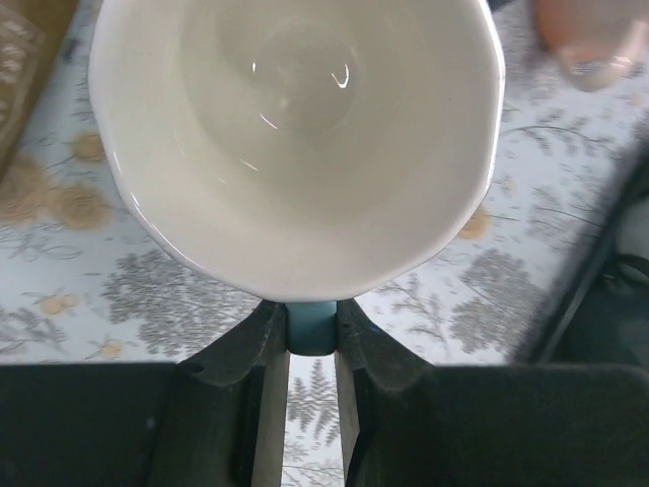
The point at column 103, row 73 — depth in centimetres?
7.5 centimetres
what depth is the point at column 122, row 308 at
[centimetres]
26.9 centimetres
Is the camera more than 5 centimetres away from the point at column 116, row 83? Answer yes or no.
Yes
